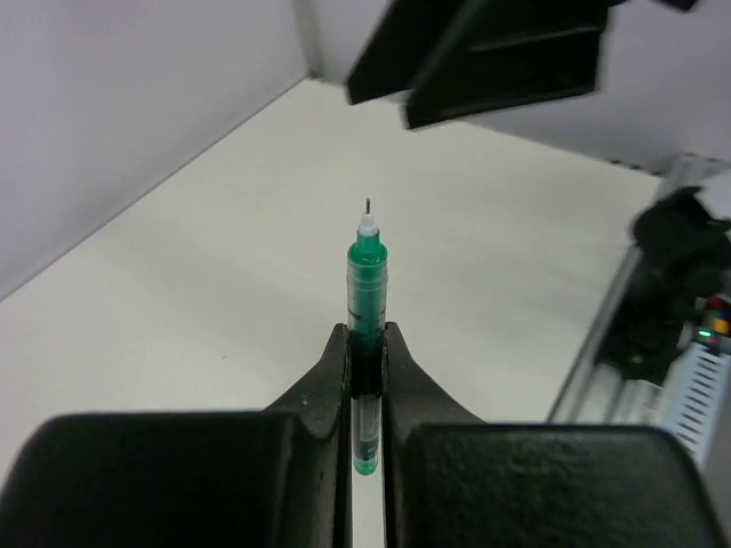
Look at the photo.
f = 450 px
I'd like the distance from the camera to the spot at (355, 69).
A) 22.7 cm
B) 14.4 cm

A)

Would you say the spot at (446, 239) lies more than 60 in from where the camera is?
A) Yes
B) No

B)

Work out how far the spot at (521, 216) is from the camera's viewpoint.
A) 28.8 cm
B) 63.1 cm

B)

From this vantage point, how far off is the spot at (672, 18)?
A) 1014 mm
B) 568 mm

B)

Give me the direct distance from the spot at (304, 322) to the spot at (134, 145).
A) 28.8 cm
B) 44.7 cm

B)

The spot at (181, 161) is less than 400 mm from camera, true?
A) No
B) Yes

A)

